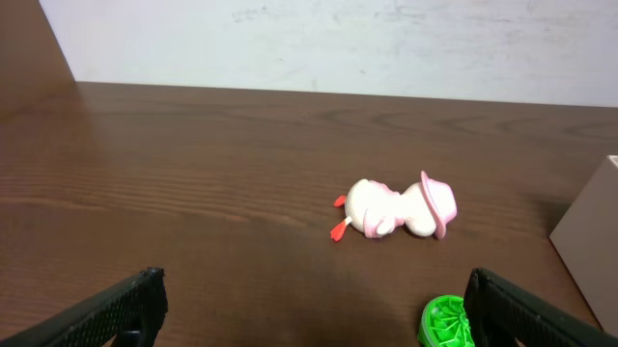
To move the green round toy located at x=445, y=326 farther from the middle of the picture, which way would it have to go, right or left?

right

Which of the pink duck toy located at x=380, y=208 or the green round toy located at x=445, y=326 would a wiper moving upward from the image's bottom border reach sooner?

the green round toy

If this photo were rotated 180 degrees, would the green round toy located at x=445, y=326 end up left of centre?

yes

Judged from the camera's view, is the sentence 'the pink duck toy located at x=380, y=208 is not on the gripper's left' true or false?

true

